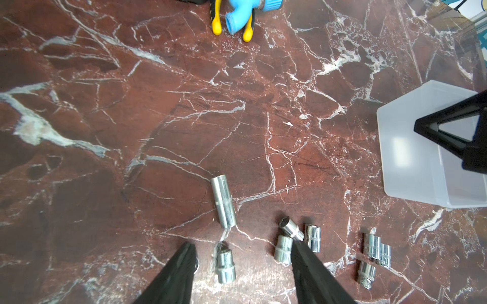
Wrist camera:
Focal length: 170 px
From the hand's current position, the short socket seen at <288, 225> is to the right.
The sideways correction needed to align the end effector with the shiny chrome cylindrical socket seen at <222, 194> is two centimetres left.
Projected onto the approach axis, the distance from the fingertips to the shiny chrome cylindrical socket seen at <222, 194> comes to seven centimetres.
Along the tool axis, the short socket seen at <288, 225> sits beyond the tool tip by seven centimetres.
